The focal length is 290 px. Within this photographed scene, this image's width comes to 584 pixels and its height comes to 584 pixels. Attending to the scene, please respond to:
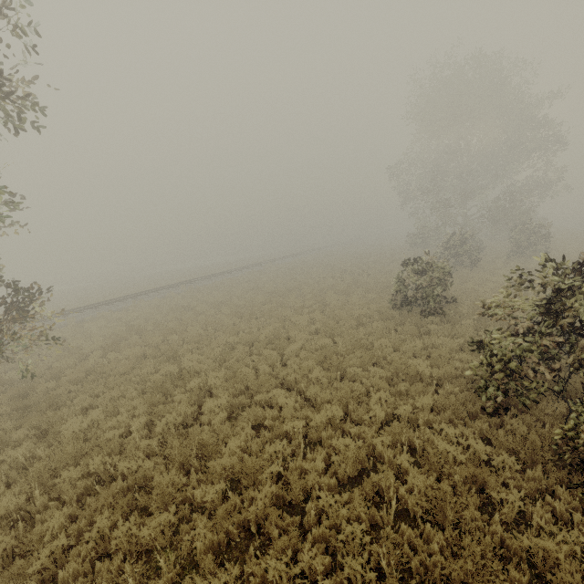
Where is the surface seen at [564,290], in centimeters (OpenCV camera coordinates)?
(547, -3, 586)

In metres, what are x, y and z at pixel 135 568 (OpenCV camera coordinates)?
(-2.32, 4.11, 4.34)

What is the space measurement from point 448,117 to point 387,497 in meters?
32.1

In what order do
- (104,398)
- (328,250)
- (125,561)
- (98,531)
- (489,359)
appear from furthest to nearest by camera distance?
(328,250) → (104,398) → (489,359) → (98,531) → (125,561)

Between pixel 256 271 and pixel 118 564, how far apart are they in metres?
32.2

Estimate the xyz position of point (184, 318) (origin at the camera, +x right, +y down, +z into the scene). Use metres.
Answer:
(-6.83, 1.66, 18.61)

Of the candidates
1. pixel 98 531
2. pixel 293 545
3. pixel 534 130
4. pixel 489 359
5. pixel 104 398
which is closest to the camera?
pixel 293 545

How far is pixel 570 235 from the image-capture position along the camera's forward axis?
1180 inches

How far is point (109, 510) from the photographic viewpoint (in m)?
5.12

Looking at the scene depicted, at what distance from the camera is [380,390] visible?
26.1 feet

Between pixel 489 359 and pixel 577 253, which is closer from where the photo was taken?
pixel 489 359

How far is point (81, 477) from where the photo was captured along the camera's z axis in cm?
649

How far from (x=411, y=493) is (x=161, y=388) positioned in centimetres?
795

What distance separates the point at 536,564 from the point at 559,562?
1.61 feet

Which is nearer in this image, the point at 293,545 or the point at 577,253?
the point at 293,545

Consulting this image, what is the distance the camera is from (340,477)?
18.4ft

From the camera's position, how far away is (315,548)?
4270mm

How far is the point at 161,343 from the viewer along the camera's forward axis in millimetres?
14219

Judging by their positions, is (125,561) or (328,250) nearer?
(125,561)

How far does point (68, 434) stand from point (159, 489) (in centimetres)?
354

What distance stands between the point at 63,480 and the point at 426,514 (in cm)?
730

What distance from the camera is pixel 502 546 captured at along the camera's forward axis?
428 centimetres

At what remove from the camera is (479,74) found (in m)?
26.1
